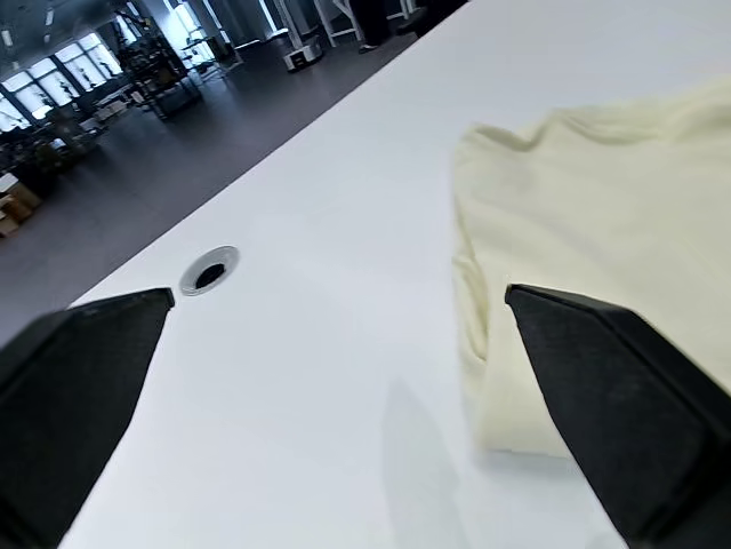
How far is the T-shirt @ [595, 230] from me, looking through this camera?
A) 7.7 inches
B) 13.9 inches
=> A) 7.7 inches
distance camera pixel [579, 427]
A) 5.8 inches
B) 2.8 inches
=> B) 2.8 inches
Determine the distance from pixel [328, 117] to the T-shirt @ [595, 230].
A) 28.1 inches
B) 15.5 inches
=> B) 15.5 inches
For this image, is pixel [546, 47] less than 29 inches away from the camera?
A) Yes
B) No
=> A) Yes
